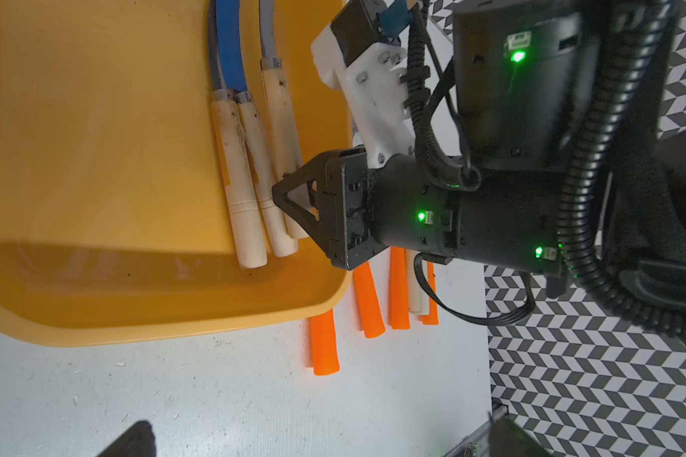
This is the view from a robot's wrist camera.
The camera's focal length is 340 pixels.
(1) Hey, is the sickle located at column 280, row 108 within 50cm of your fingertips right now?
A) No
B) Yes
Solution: B) Yes
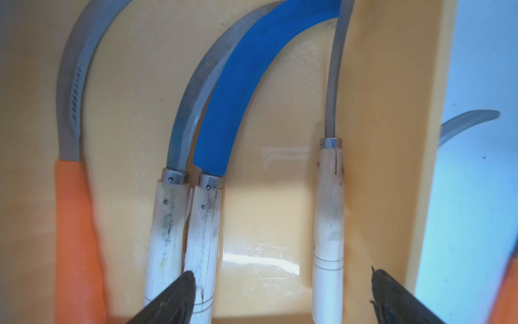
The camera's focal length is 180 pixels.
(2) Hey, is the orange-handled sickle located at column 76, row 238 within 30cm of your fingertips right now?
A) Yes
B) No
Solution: A) Yes
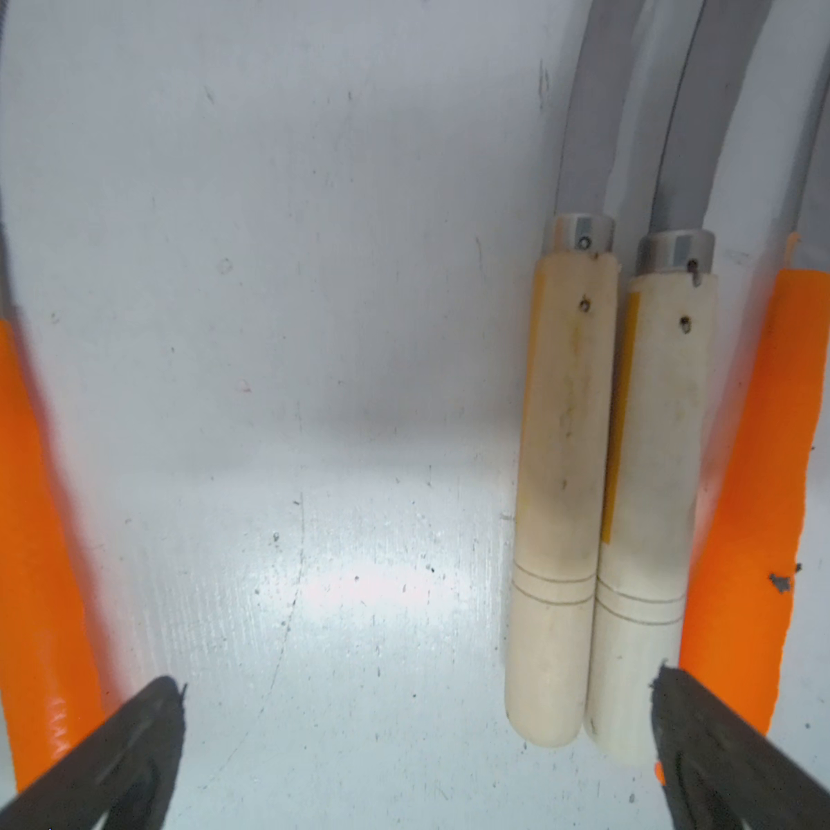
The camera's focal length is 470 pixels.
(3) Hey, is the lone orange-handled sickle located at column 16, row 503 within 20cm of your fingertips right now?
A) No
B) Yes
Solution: B) Yes
